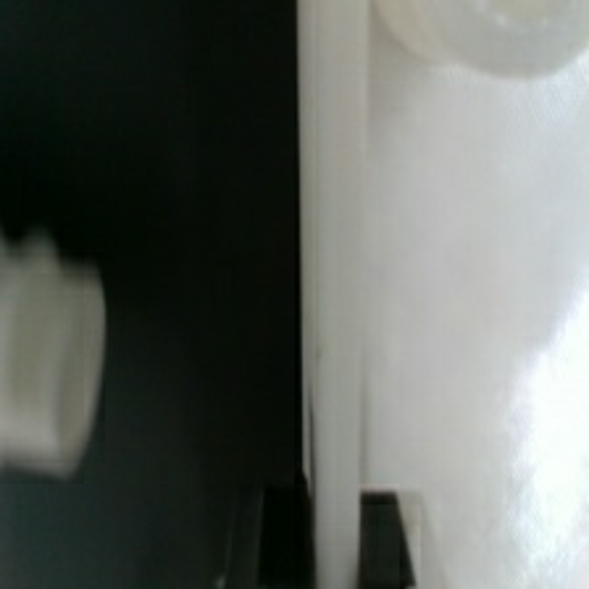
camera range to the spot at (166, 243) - 8 cm.
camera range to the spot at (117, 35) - 8 cm.
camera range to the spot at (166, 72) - 8 cm.
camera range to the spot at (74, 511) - 9 cm.
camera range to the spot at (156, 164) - 8 cm.
